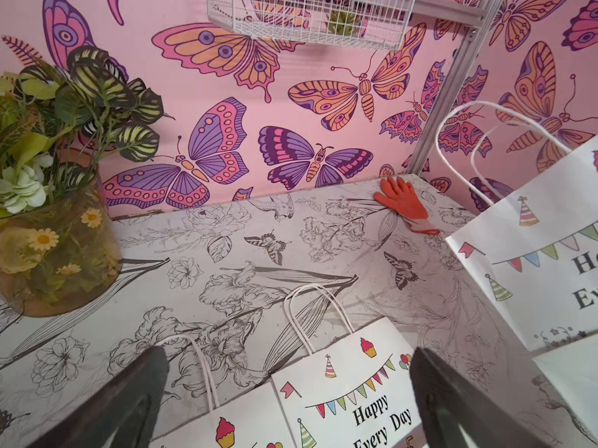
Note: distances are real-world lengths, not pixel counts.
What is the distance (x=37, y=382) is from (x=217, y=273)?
23.5 cm

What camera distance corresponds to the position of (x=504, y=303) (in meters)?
0.256

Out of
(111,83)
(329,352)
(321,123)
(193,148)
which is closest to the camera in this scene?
(111,83)

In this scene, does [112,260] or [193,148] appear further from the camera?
[193,148]

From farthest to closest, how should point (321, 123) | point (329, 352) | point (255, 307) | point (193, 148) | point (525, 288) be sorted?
point (321, 123) → point (193, 148) → point (255, 307) → point (329, 352) → point (525, 288)

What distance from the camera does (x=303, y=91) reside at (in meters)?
0.547

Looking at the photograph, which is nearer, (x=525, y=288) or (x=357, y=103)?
(x=525, y=288)

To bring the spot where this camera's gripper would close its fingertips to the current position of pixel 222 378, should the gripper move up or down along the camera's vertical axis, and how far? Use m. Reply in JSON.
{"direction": "down", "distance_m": 0.132}

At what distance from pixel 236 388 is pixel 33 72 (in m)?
0.490

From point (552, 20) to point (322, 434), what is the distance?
83.4 centimetres

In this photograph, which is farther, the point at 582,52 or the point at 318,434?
the point at 582,52

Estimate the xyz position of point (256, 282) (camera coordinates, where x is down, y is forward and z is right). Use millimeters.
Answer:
(92, 428, -73)

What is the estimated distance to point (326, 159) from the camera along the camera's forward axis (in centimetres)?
68.2

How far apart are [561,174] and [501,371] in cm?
28.7

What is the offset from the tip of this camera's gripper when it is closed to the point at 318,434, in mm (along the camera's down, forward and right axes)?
(170, 188, 25)

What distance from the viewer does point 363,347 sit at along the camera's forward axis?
36.9 centimetres

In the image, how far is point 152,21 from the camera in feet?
1.230

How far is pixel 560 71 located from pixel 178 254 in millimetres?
844

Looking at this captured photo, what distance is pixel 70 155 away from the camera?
33.6 cm

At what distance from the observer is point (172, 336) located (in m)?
0.340

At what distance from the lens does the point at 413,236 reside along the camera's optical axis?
0.591 metres

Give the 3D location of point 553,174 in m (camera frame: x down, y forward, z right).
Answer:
(-0.042, 0.237, 0.232)

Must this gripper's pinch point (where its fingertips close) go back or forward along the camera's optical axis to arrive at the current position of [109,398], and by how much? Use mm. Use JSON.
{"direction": "back", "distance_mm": 28}

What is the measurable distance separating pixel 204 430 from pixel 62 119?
15.65 inches

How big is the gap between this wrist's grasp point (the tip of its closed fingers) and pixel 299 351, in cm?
28.3

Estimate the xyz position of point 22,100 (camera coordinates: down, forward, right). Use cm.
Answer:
(-14.9, 30.8, -35.6)

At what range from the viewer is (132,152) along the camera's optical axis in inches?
12.83
